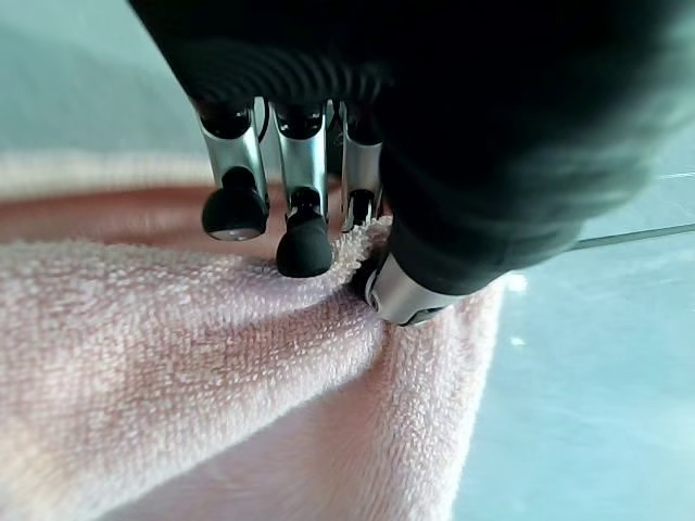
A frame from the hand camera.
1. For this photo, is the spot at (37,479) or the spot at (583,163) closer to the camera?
The spot at (583,163)
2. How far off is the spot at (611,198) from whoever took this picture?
5.5 centimetres
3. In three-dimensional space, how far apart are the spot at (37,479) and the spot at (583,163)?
19.8 centimetres
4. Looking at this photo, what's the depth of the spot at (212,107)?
10.2 centimetres
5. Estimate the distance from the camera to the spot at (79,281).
11.8 centimetres
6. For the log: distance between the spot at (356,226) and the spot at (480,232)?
7.0 centimetres
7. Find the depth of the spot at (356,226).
12.8 centimetres
